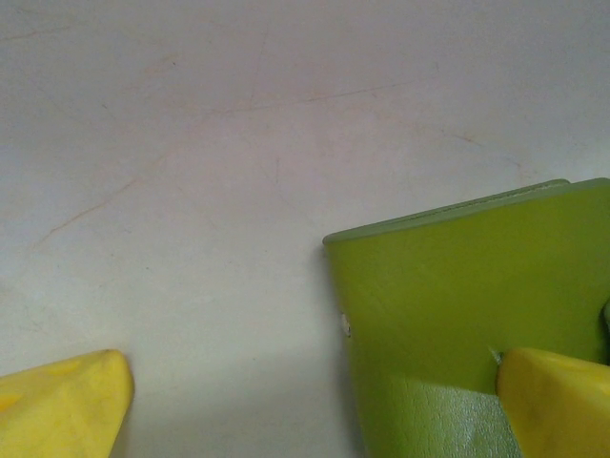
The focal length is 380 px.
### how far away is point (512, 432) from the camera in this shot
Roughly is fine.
roughly 9 cm

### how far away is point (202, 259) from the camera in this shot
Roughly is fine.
roughly 10 cm

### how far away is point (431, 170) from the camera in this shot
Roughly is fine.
roughly 11 cm

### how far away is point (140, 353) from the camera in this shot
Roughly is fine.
roughly 10 cm

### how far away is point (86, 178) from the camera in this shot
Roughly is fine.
roughly 9 cm

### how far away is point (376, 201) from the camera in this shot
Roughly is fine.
roughly 10 cm

